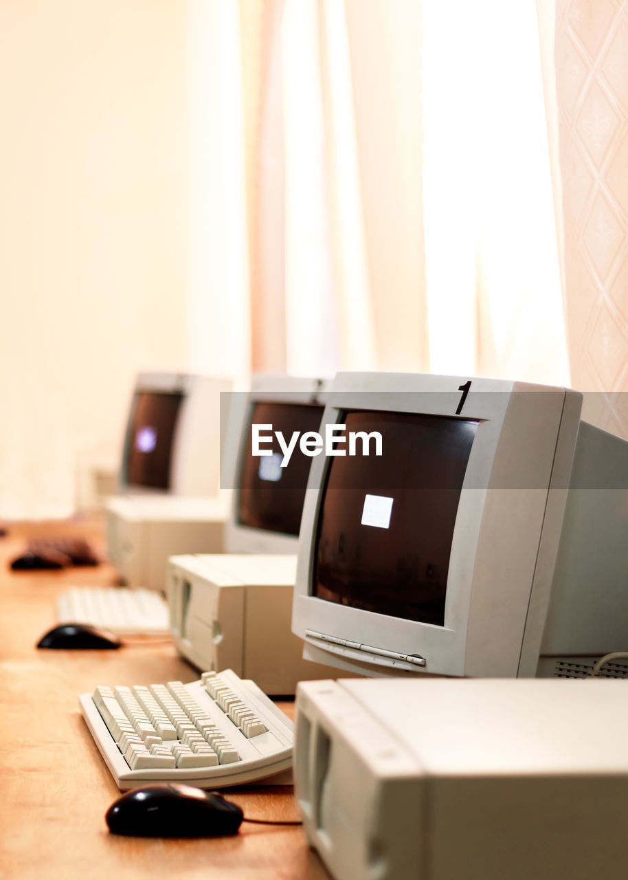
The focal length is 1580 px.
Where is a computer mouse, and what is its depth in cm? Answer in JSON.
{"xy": [173, 812], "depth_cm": 143.5}
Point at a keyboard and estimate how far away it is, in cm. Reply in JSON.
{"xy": [190, 733], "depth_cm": 160.6}
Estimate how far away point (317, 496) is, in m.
1.79
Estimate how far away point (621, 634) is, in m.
1.62
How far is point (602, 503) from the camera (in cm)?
161.3
